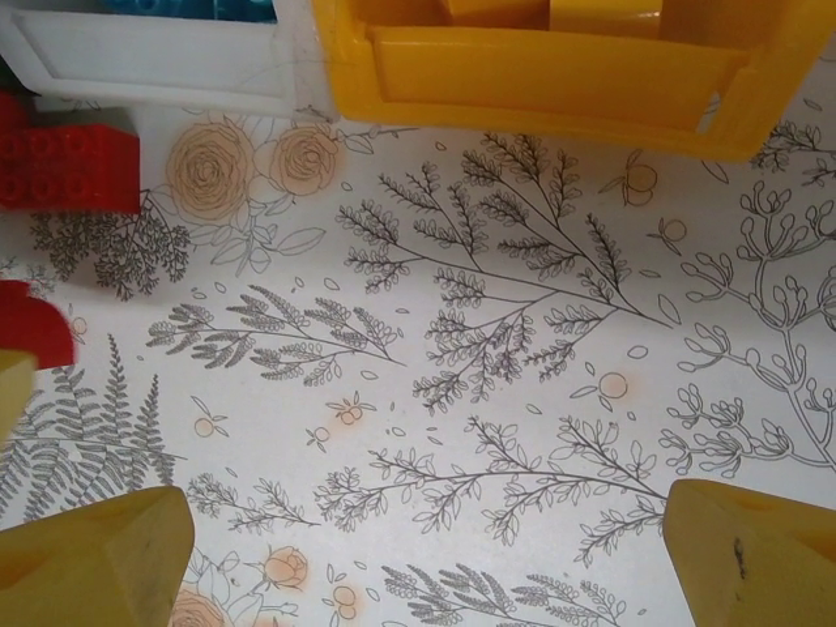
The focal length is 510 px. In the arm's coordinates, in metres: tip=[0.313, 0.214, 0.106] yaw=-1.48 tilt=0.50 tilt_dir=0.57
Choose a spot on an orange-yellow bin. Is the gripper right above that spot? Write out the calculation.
Orange-yellow bin: pixel (547, 79)
Going straight down, the gripper lands at: (487, 411)
Offset right in the picture ≈ 0.023 m
Offset up in the picture ≈ 0.096 m
Picture right, in the arm's axes = (cos(yaw), sin(yaw)) = (cos(-1.48), sin(-1.48)) = (0.091, -0.996)
Picture up, in the arm's axes = (-sin(yaw), cos(yaw)) = (0.996, 0.091)
Move = offset right × picture right + offset up × picture up = 0.023 × (0.091, -0.996) + 0.096 × (0.996, 0.091) = (0.098, -0.014) m
Target = tip + move = (0.313, 0.214) + (0.098, -0.014) = (0.411, 0.200) m
Length of the move = √(0.098² + (-0.014)²) = 0.099 m
Lined up (within 0.02 m)? 0.099 ≥ 0.02, so no
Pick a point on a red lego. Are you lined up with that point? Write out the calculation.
Red lego: pixel (64, 163)
Going straight down, the gripper lands at: (487, 411)
Offset right in the picture ≈ -0.157 m
Offset up in the picture ≈ 0.095 m
Picture right, in the arm's axes = (cos(yaw), sin(yaw)) = (cos(-1.48), sin(-1.48)) = (0.091, -0.996)
Picture up, in the arm's axes = (-sin(yaw), cos(yaw)) = (0.996, 0.091)
Move = offset right × picture right + offset up × picture up = -0.157 × (0.091, -0.996) + 0.095 × (0.996, 0.091) = (0.080, 0.165) m
Target = tip + move = (0.313, 0.214) + (0.080, 0.165) = (0.393, 0.379) m
Length of the move = √(0.080² + 0.165²) = 0.183 m
Lined up (within 0.02 m)? 0.183 ≥ 0.02, so no
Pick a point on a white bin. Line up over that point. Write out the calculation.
White bin: pixel (143, 60)
Going straight down, the gripper lands at: (487, 411)
Offset right in the picture ≈ -0.103 m
Offset up in the picture ≈ 0.118 m
Picture right, in the arm's axes = (cos(yaw), sin(yaw)) = (cos(-1.48), sin(-1.48)) = (0.091, -0.996)
Picture up, in the arm's axes = (-sin(yaw), cos(yaw)) = (0.996, 0.091)
Move = offset right × picture right + offset up × picture up = -0.103 × (0.091, -0.996) + 0.118 × (0.996, 0.091) = (0.108, 0.113) m
Target = tip + move = (0.313, 0.214) + (0.108, 0.113) = (0.421, 0.327) m
Length of the move = √(0.108² + 0.113²) = 0.156 m
Lined up already (within 0.02 m)? 0.156 ≥ 0.02, so no
